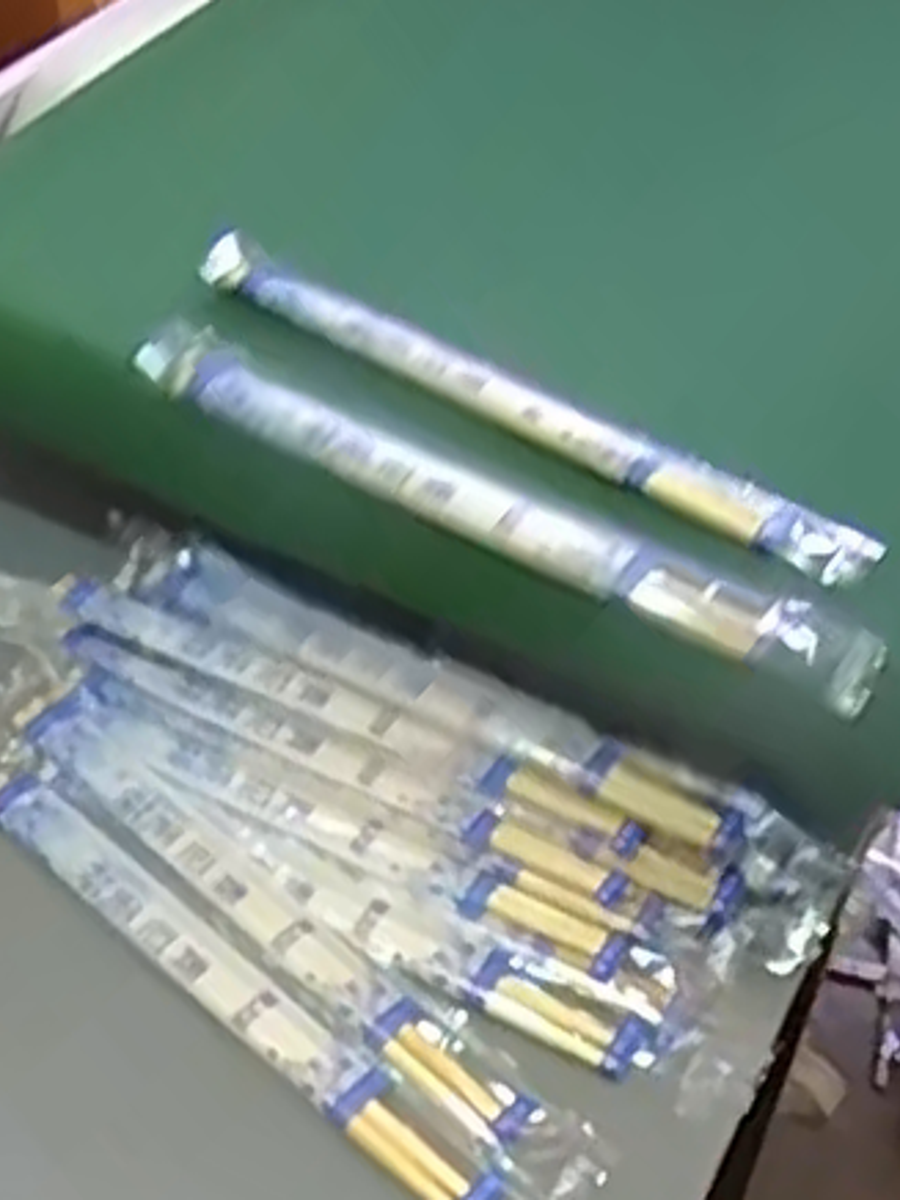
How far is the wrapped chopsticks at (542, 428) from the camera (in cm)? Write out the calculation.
Opposite edges: (206, 251), (869, 570)
True span ~ 21.4 cm
Span in the image = sqrt((869 - 206)**2 + (570 - 251)**2) = 736 px
Focal length ~ 1590 px
Distance = focal length * true span / span in the image = 1590 * 21.4 / 736 = 46.2 cm
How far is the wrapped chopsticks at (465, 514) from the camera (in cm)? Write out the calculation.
Opposite edges: (140, 342), (876, 681)
True span ~ 22.3 cm
Span in the image = sqrt((876 - 140)**2 + (681 - 342)**2) = 810 px
Distance = focal length * true span / span in the image = 1590 * 22.3 / 810 = 43.8 cm
